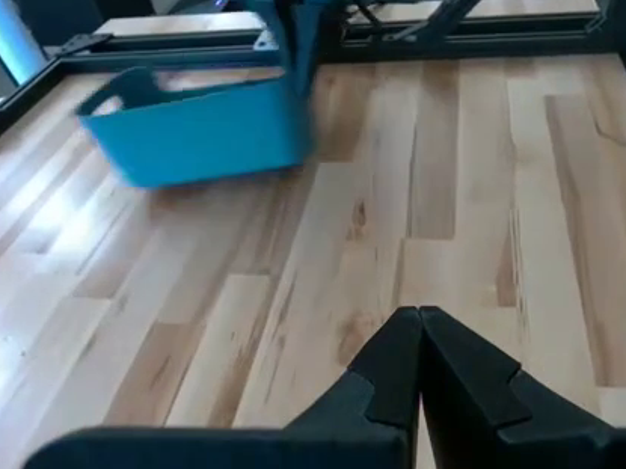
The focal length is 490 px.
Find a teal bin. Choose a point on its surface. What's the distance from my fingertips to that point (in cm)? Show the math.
Where the fingertips would meet: pixel (424, 330), depth ≈ 11.0 cm
Teal bin: pixel (196, 134), depth ≈ 40.5 cm
Forward = object depth − fingertip depth = 40.5 − 11.0 = 29.5 cm
Right of the fingertips ≈ -16.1 cm
Down from the fingertips ≈ -11.1 cm
Straight-line distance = √(forward² + right² + down²) = √(29.5² + (-16.1)² + (-11.1)²) = 35.4 cm
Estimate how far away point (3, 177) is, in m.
0.516
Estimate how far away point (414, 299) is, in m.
0.353
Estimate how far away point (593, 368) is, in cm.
30.3
